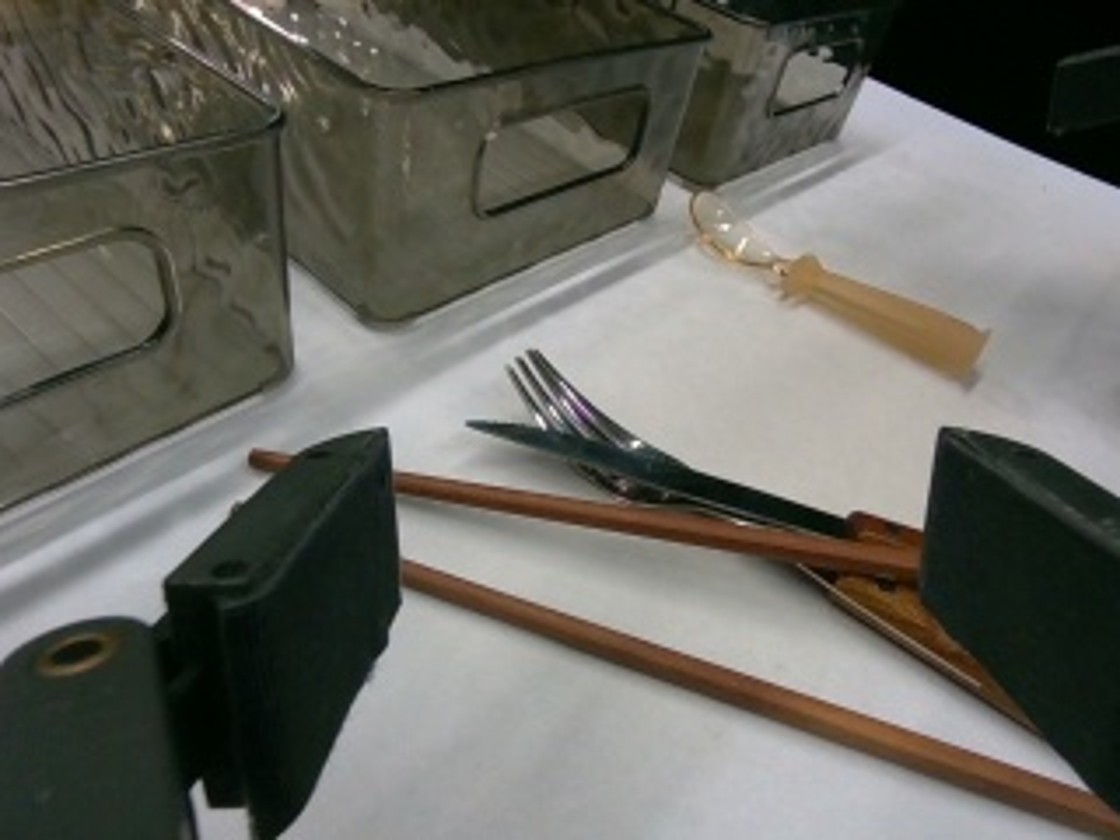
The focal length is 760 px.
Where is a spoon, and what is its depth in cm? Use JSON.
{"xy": [932, 337], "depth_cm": 28.6}
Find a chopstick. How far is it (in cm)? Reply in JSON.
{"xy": [834, 554], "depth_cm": 19.0}
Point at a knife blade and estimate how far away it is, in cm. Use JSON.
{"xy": [740, 498], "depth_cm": 20.8}
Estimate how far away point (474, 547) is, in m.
0.188
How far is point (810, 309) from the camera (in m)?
0.301
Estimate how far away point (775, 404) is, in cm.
25.4
